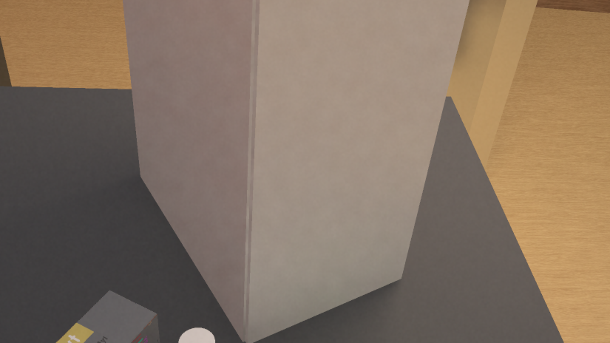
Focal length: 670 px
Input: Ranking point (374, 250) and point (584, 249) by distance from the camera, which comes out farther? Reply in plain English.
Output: Of the pair point (374, 250) and point (584, 249), the one farther out is point (584, 249).
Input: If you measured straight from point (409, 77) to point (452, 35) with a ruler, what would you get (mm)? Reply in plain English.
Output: In the real scene, point (409, 77) and point (452, 35) are separated by 69 mm, point to point.
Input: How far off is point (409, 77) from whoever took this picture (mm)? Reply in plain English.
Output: Point (409, 77) has a depth from the camera of 771 mm.
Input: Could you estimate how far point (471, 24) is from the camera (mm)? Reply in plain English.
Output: In camera coordinates, point (471, 24) has a depth of 2397 mm.
